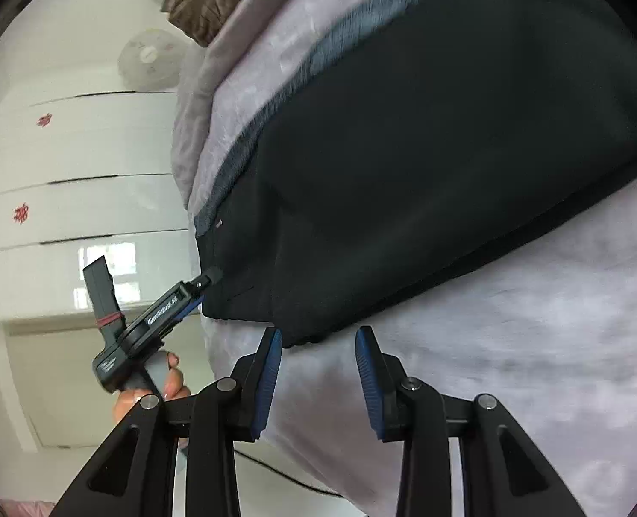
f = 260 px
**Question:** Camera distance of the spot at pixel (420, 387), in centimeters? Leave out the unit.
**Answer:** 7.1

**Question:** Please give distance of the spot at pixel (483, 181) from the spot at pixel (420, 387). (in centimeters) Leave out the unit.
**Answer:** 7.8

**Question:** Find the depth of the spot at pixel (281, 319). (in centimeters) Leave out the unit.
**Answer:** 20.4

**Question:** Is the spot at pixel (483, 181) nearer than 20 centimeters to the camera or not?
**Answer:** yes

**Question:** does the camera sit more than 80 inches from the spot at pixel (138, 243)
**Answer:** no

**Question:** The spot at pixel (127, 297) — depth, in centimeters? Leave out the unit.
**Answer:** 103.1

